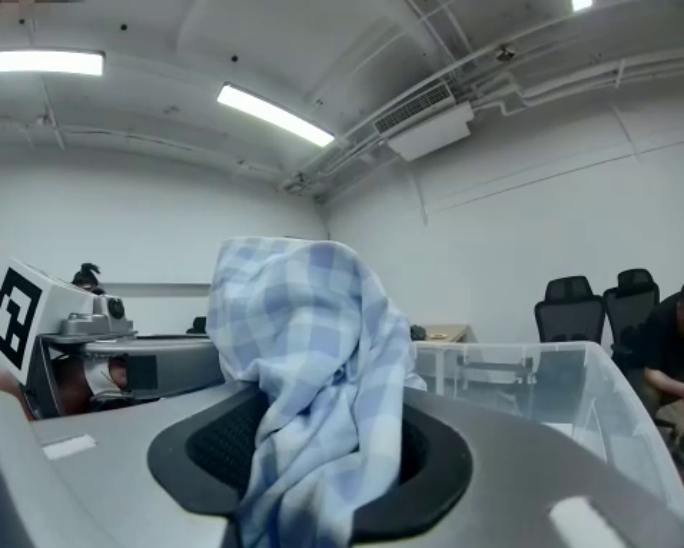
Can you tell how far the surface at column 421, row 232 is from the camera? (in meters)
About 2.71 m
Can you tell how far the surface at column 316, row 228 is from the camera? (in meters)
About 3.68 m
Can you tell how far the surface at column 182, row 133 is from the camera? (in meters)
About 1.76 m
